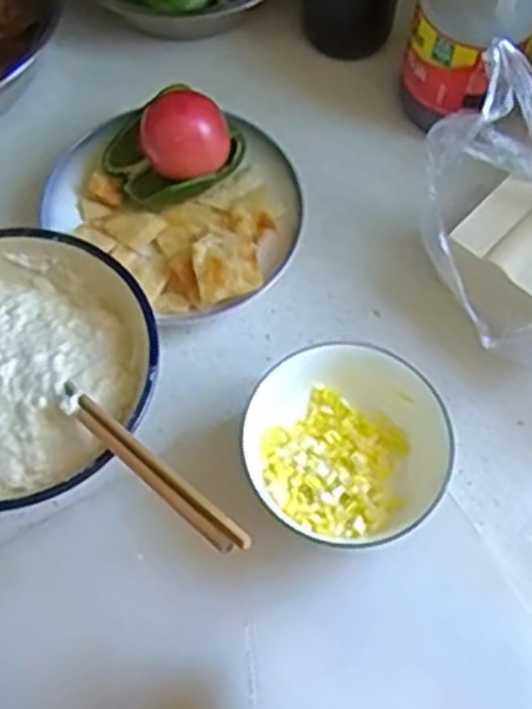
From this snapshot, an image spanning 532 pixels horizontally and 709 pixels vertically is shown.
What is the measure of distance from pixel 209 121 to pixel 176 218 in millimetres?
72

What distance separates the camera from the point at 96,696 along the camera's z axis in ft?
1.64

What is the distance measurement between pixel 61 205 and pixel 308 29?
25.4cm

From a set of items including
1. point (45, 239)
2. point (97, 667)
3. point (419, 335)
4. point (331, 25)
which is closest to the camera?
point (97, 667)

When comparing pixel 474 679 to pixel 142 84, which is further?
pixel 142 84

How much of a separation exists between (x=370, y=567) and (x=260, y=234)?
23.8 centimetres

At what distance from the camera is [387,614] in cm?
51.2

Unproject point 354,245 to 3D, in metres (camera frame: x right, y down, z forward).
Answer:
(0.064, -0.079, 0.631)

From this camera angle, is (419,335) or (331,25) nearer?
(419,335)

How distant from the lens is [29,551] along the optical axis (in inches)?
21.04

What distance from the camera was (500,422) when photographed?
22.99 inches

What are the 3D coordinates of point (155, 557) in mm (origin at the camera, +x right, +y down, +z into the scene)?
(-65, 119, 525)

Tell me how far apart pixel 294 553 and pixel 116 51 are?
43.2 centimetres

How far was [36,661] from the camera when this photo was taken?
1.651 ft

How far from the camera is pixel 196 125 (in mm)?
579

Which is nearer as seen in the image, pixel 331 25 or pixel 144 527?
pixel 144 527

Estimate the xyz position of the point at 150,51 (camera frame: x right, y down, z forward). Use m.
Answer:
(-0.097, -0.253, 0.714)

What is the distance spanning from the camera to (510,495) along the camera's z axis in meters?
0.56

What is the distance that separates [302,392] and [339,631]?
13.8cm

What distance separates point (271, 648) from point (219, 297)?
8.51 inches

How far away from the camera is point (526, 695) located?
0.51m

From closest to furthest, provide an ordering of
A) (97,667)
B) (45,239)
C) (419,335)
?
(97,667) < (45,239) < (419,335)

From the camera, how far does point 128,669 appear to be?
503 millimetres
